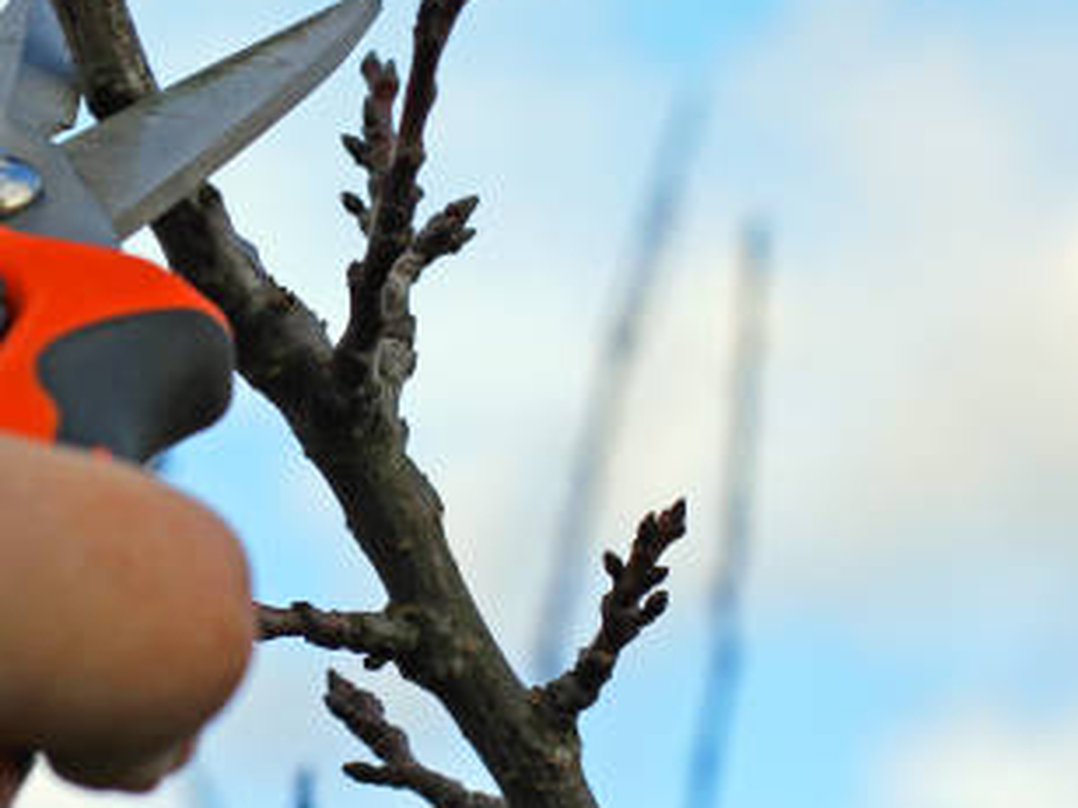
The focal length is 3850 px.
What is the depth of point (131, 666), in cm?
38.3
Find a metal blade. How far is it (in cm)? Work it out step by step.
Pixel: (211, 113)
Edge pixels: (92, 190), (379, 1)
Size in pixels = sqrt((379 - 92)^2 + (190 - 1)^2) = 344 px
Actual size: about 4.5 cm
Distance = focal length * actual size / size in pixels = 3850 * 4.5 / 344 = 50.4 cm
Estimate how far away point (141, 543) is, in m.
0.385
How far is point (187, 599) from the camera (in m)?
0.386
